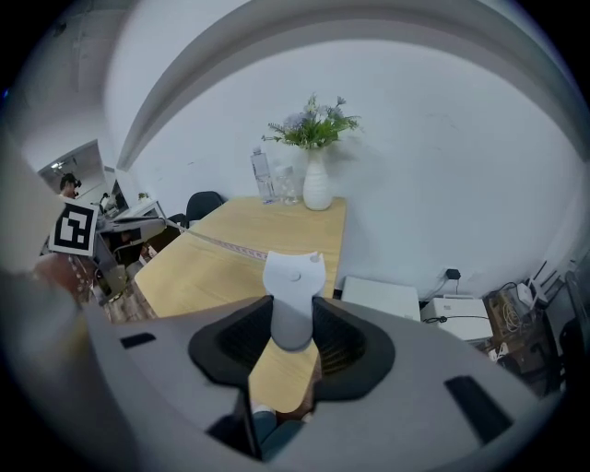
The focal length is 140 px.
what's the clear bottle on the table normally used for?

holding water or another drink

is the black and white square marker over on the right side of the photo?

no, the black and white marker is on the left side.

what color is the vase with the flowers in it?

white

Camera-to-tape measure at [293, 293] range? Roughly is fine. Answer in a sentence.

From where the picture was taken, the tape measure at [293, 293] is about 108 mm away.

